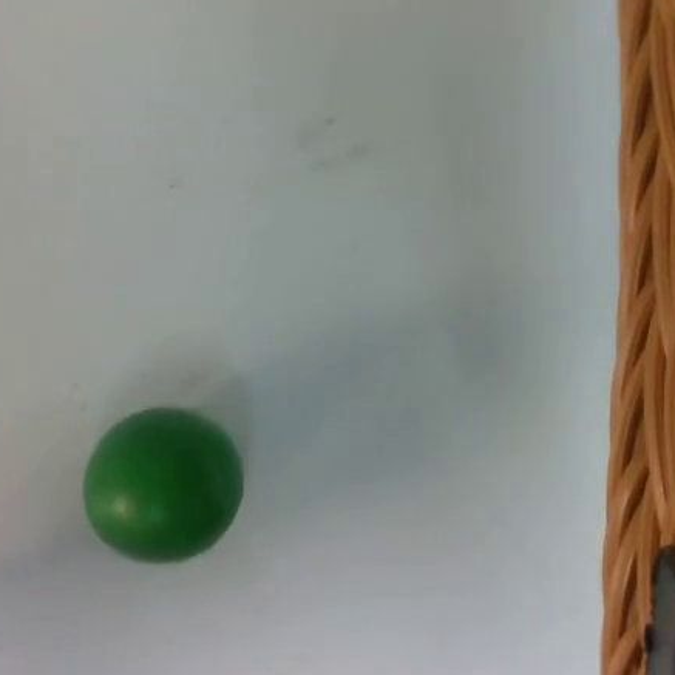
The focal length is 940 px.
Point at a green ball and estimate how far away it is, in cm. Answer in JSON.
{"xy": [166, 484], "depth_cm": 25.1}
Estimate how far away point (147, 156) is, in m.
0.290
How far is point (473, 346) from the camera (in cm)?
33.5
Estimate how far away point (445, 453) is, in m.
0.331
